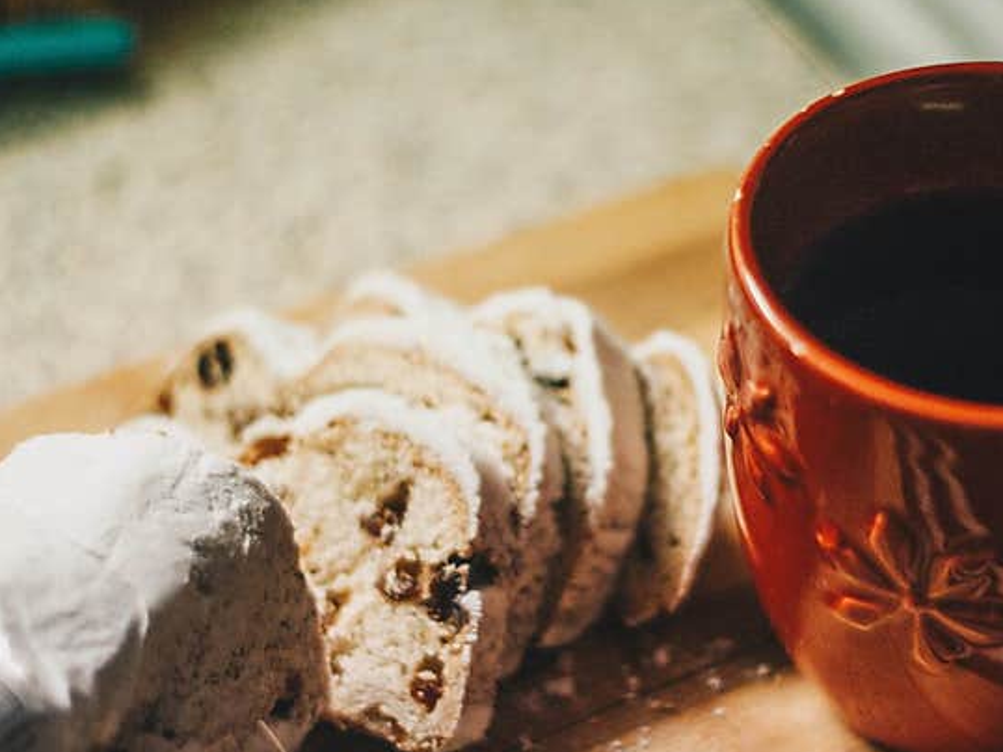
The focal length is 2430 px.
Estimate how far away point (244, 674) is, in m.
0.418
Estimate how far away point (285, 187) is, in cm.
62.0
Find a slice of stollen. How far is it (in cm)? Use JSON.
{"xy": [587, 442], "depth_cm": 46.5}
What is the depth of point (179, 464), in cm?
41.3
